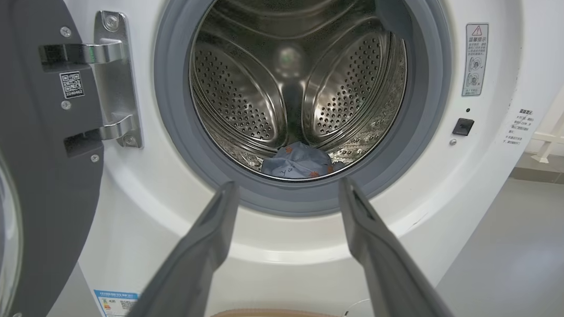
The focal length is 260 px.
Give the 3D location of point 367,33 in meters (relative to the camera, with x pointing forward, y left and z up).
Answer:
(0.531, -0.186, 0.271)

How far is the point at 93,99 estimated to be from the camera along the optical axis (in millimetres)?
228

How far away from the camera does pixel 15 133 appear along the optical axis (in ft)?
0.586

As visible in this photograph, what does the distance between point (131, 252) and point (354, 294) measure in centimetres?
35.5

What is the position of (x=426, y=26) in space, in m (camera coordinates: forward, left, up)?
(0.240, -0.145, 0.132)

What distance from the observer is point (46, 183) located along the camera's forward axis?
8.27 inches

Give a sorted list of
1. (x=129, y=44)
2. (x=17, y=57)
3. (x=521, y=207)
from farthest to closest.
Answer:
(x=521, y=207) > (x=129, y=44) > (x=17, y=57)

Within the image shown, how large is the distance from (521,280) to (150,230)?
2.987 feet

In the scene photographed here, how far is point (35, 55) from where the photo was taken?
6.93 inches

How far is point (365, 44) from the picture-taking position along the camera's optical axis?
0.548 metres

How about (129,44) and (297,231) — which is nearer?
(129,44)

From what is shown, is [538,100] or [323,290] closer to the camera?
[538,100]

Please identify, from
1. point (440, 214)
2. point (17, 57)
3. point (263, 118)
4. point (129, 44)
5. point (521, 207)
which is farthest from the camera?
point (521, 207)

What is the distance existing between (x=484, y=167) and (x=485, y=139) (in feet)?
0.128

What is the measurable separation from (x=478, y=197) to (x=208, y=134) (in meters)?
0.382

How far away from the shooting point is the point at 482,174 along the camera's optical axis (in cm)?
31.9

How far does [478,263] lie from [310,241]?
0.614 meters

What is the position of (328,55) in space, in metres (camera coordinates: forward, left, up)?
(0.555, -0.104, 0.230)

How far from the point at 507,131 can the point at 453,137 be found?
6.0 centimetres

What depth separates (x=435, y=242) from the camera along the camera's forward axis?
1.255 feet

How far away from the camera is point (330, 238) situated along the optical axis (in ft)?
1.293

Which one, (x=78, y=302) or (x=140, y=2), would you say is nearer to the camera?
(x=140, y=2)

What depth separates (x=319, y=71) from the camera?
1.890 ft
